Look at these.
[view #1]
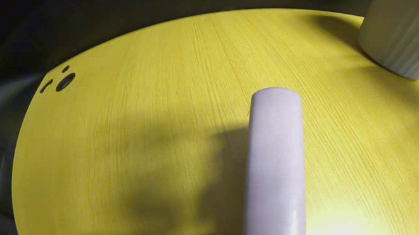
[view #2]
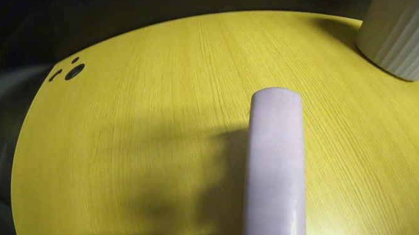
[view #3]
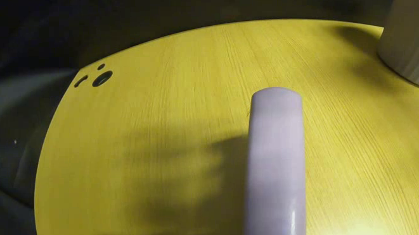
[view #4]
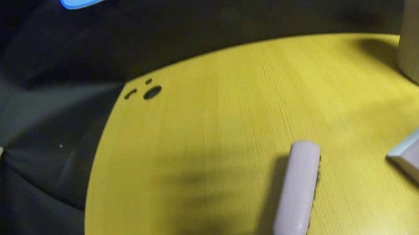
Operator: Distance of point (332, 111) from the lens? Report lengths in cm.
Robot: Along the camera's viewing axis, point (332, 111) is 26.0 cm out.
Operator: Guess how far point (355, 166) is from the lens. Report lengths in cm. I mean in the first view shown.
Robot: Point (355, 166) appears at a camera distance of 15.7 cm.
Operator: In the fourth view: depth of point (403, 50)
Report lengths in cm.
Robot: From where the picture was taken, point (403, 50) is about 23.4 cm away.
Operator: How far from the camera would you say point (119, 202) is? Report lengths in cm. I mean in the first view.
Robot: Looking through the camera, point (119, 202) is about 17.7 cm away.
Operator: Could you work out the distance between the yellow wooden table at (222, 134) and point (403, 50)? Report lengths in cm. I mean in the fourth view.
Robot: Measured in 3D, the distance from the yellow wooden table at (222, 134) to point (403, 50) is 38.7 cm.
